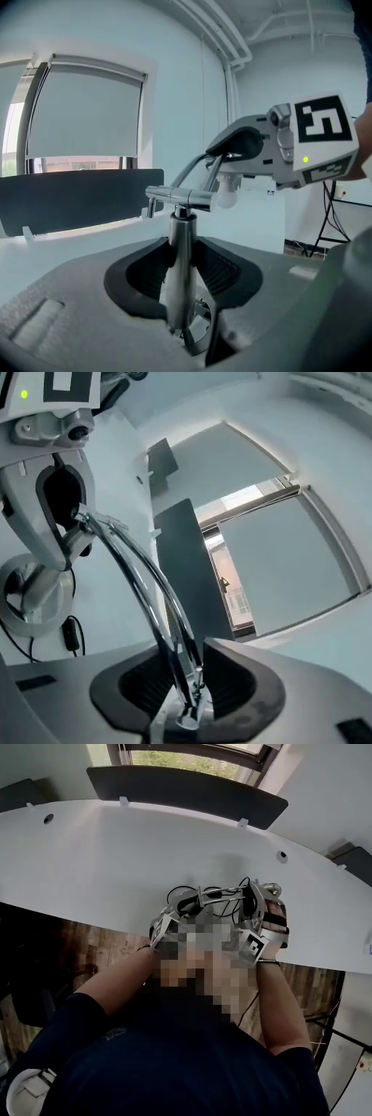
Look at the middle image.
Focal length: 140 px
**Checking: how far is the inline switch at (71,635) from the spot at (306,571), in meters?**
roughly 0.95 meters

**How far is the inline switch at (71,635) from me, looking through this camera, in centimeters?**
roughly 21 centimeters

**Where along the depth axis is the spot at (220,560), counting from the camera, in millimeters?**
roughly 1179 millimeters

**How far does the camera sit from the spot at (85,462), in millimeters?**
roughly 128 millimeters

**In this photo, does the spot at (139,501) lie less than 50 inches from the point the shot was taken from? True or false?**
true

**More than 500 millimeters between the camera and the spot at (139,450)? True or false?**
true

